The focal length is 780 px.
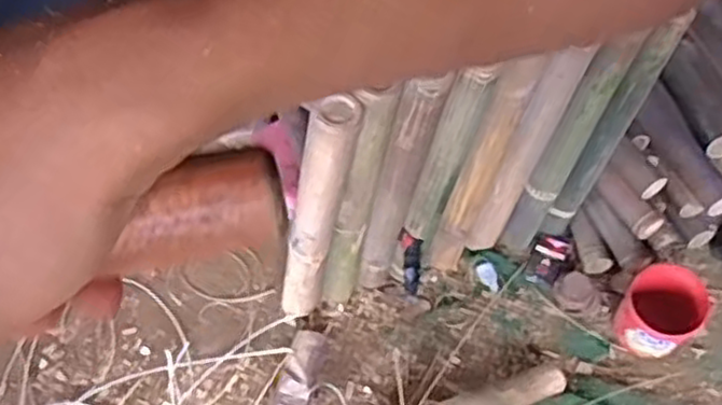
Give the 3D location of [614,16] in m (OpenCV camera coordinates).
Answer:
(0.073, -0.053, 0.226)

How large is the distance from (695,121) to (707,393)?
0.517 meters

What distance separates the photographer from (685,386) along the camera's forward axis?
1448 millimetres

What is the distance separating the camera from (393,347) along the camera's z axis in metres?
1.520

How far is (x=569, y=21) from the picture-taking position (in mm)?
218

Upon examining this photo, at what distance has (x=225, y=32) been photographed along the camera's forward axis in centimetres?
17.0

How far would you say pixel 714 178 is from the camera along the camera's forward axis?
1481 millimetres

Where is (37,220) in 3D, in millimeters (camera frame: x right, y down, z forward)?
(-70, 4, 171)

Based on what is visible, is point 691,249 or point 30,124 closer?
point 30,124

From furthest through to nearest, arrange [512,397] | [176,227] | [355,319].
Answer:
[355,319], [512,397], [176,227]

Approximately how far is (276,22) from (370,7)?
23mm

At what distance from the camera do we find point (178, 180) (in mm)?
208

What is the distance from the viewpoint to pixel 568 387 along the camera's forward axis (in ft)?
4.699

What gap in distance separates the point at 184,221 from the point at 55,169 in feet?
0.157

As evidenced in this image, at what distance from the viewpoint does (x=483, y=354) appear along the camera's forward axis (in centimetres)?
150.9

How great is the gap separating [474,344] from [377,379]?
20.2 centimetres

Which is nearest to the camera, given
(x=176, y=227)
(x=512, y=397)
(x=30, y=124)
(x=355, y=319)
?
(x=30, y=124)

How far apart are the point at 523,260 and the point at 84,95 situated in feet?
4.946

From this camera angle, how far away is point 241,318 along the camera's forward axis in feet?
5.255

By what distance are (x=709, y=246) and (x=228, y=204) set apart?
1572mm

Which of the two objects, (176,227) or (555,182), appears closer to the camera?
(176,227)

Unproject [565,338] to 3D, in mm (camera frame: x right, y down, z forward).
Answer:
(401, 268, 1526)

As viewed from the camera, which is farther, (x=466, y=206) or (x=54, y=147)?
(x=466, y=206)
